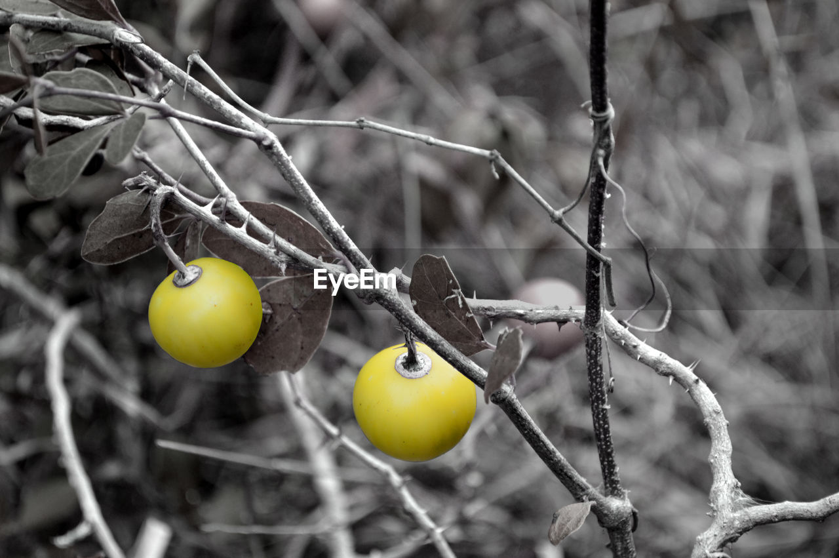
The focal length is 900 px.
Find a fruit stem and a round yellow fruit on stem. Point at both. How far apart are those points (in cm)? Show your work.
Fruit stem: pixel (162, 240), depth ≈ 17.9 cm
Round yellow fruit on stem: pixel (413, 404), depth ≈ 18.5 cm
Offset in the image plane ≈ 6.0 cm
Depth offset = 18.5 − 17.9 = 0.6 cm
Distance = √(offset in the image plane² + depth offset²) = √(6.0² + 0.6²) = 6.0 cm
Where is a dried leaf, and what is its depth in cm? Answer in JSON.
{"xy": [279, 227], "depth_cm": 19.6}
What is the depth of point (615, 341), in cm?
19.0
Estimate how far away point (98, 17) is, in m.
0.19
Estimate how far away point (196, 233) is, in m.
0.20
